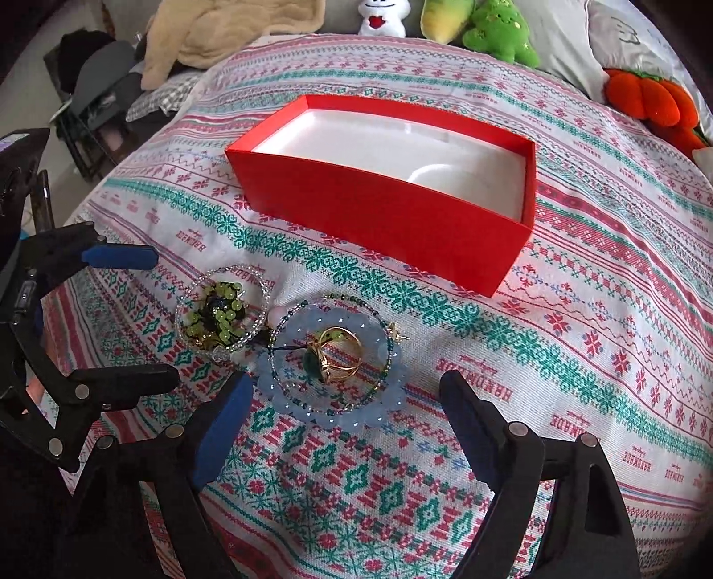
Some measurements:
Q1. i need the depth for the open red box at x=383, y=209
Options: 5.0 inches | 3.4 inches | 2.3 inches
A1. 5.0 inches

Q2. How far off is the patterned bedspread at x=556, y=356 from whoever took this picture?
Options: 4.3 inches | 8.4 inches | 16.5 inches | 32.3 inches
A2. 4.3 inches

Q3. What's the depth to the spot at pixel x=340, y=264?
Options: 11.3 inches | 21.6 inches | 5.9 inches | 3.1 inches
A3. 5.9 inches

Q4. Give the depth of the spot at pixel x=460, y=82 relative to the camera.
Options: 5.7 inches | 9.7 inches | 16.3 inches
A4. 9.7 inches

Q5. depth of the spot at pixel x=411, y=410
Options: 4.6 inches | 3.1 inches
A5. 4.6 inches

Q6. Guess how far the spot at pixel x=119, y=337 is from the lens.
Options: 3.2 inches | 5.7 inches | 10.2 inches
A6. 5.7 inches

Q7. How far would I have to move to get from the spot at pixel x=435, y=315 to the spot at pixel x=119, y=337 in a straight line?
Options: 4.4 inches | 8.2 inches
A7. 8.2 inches

